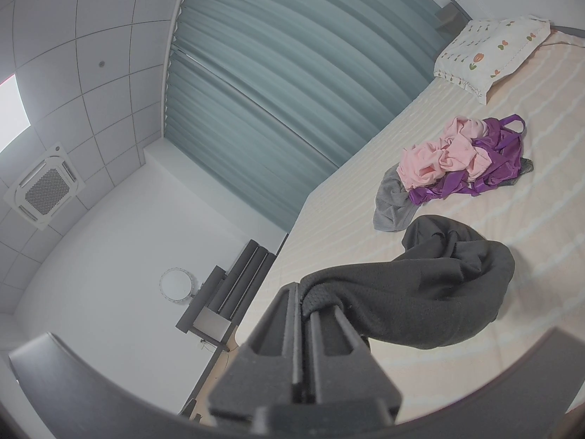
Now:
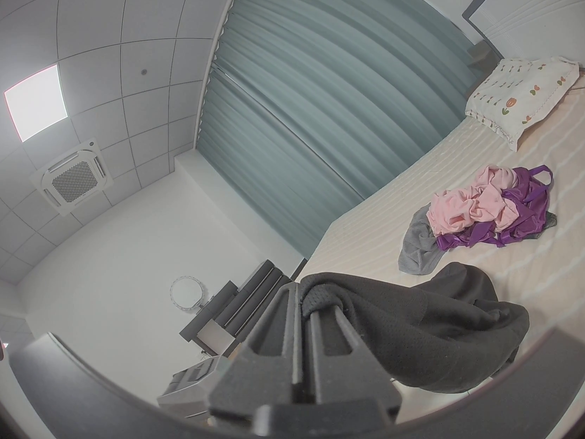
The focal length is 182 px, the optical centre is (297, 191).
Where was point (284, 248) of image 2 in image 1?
[266, 226]
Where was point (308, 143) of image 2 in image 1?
[277, 116]
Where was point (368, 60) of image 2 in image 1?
[333, 26]
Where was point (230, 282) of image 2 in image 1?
[217, 267]
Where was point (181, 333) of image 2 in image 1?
[177, 325]
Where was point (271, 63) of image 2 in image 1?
[232, 38]
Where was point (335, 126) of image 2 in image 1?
[304, 96]
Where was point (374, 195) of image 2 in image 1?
[348, 162]
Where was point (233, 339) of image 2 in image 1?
[229, 323]
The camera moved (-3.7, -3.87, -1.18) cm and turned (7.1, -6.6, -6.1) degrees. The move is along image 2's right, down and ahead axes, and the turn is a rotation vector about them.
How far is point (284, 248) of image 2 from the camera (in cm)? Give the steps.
In image 1: (266, 226)
Lens distortion: small
With the camera's turn undone = (266, 226) rotated by (-7.1, 6.6, 6.1) degrees = (282, 247)
Disparity in x = 282 - 284 = -2 px, too small to triangulate
Depth by eye ≈ 295.1 cm
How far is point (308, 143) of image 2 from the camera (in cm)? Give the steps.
In image 1: (277, 116)
Lens distortion: small
With the camera's turn undone = (277, 116) rotated by (-7.1, 6.6, 6.1) degrees = (305, 141)
Disparity in x = 305 - 308 = -3 px, too small to triangulate
Depth by eye ≈ 191.6 cm
